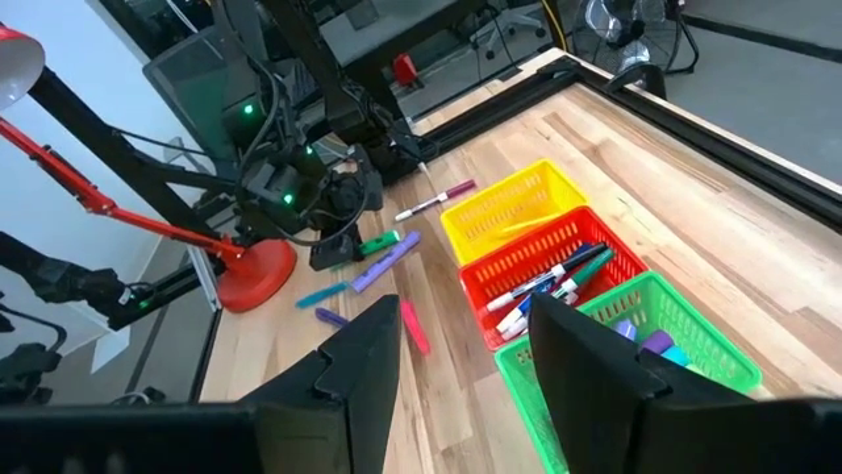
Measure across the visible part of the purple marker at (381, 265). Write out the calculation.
Actual size ≈ 11.9 cm
Edges: (354, 289), (418, 235)
Size in pixels = √((418 − 354)² + (289 − 235)²) = 84 px
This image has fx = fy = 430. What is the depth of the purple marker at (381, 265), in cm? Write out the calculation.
Distance = focal length × actual size / size in pixels = 430 × 11.9 / 84 = 60.9 cm
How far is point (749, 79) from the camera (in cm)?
189.1
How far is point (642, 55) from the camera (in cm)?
197.9
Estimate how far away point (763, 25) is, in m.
2.140
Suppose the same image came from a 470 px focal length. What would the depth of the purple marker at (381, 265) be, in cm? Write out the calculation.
Distance = focal length × actual size / size in pixels = 470 × 11.9 / 84 = 66.6 cm
